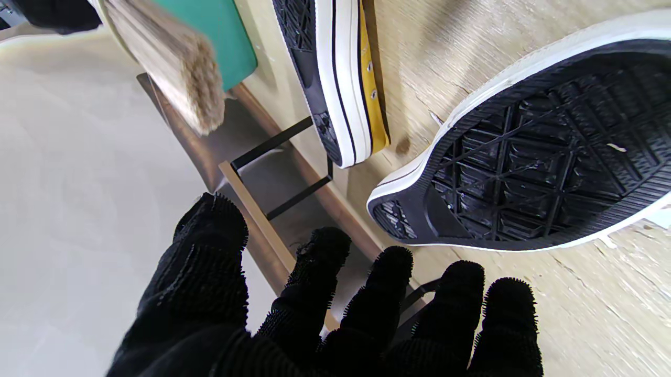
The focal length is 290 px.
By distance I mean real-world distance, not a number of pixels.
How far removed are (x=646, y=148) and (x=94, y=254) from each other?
751 millimetres

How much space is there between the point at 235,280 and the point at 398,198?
0.17 m

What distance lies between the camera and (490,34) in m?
0.15

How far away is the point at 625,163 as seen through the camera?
3.85 inches

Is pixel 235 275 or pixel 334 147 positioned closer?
pixel 235 275

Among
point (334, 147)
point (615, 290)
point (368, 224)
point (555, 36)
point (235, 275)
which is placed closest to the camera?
point (235, 275)

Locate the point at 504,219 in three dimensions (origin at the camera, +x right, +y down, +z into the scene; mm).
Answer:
(92, 10, 149)

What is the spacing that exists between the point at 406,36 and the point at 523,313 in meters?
0.19

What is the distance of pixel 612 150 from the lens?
0.10 metres

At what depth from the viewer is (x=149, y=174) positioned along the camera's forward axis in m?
0.64

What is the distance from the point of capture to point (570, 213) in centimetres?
12.2

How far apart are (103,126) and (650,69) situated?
0.86 m

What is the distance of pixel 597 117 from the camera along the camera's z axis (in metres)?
0.10

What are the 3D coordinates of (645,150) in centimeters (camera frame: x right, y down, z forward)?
(10.4, -1.7, 9.2)

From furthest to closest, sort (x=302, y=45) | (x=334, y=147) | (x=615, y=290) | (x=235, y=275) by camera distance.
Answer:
1. (x=334, y=147)
2. (x=302, y=45)
3. (x=615, y=290)
4. (x=235, y=275)

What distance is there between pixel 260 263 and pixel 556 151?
0.54 metres

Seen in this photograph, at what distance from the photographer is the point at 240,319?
7.1cm

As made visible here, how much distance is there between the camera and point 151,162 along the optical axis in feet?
2.14

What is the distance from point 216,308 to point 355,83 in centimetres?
21.2

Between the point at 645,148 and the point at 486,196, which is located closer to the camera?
the point at 645,148

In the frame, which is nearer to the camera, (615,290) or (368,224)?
(615,290)

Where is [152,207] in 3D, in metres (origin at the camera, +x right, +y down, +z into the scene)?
(-0.378, 0.015, 0.615)

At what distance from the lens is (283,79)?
0.48 m
